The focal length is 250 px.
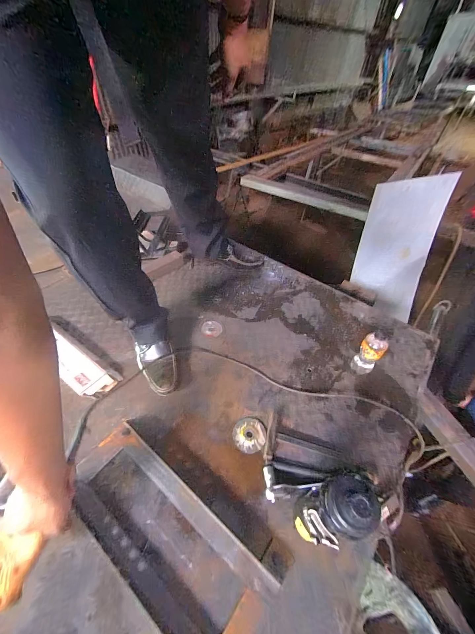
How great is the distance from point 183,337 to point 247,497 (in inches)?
18.11

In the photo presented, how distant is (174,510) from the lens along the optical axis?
0.532 meters

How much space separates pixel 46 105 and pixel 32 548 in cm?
62.6

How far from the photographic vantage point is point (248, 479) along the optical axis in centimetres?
56.9

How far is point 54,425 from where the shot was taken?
334mm

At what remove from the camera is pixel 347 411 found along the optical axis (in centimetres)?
69.7

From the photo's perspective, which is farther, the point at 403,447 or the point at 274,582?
the point at 403,447

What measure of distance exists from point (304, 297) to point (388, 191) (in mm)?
1051

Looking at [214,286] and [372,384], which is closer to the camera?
[372,384]

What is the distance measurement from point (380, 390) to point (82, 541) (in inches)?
30.97

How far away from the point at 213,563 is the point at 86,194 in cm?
68.9

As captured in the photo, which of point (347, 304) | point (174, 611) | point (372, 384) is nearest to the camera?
point (174, 611)

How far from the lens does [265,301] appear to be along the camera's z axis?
969 millimetres

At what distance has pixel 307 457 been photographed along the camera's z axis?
0.616 metres

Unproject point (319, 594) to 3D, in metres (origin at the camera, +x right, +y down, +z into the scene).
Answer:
(0.150, 0.508, 0.466)

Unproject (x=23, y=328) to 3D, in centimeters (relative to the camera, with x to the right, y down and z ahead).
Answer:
(-20.0, 1.1, 23.8)

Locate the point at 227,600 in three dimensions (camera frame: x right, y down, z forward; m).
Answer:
(-0.018, 0.503, 0.452)

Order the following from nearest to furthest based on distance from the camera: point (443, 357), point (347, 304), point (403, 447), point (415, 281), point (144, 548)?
point (144, 548)
point (403, 447)
point (347, 304)
point (443, 357)
point (415, 281)

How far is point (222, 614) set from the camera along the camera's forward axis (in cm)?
44.1

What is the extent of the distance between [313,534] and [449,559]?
5.950 feet

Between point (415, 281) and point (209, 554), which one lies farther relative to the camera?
point (415, 281)

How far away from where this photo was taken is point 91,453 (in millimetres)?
583

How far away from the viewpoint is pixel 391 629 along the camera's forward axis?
90.3 centimetres
